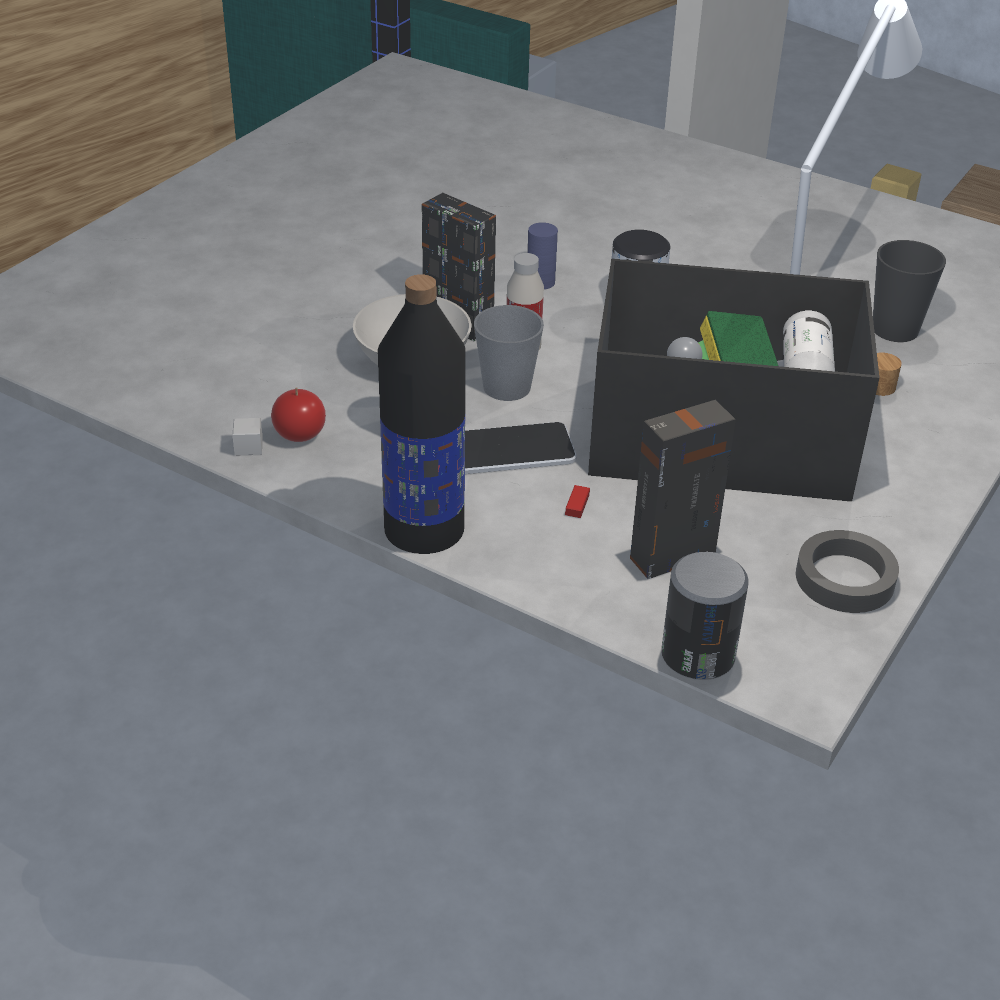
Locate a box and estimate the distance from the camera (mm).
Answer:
[680, 486], 1514 mm

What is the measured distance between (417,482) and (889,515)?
0.538 meters

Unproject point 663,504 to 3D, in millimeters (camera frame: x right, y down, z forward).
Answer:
(166, 5, 1518)

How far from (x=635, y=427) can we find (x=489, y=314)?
26.6cm

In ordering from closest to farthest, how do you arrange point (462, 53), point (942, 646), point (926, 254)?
1. point (926, 254)
2. point (942, 646)
3. point (462, 53)

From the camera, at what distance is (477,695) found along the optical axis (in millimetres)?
2572

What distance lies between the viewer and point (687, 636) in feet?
4.699

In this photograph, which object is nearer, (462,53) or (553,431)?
(553,431)

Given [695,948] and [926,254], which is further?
[695,948]

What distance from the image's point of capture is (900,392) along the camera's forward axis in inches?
73.08

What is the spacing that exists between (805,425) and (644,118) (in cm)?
290.9

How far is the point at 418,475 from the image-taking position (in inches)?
60.44

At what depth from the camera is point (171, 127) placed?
3773mm

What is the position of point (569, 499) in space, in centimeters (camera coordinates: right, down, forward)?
(7.7, -0.1, 166.1)

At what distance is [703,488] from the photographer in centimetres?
153.3

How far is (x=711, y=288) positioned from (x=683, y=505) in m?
0.348

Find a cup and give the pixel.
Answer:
(904, 287)

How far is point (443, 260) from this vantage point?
188.5 centimetres

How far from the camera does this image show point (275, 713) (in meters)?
2.530
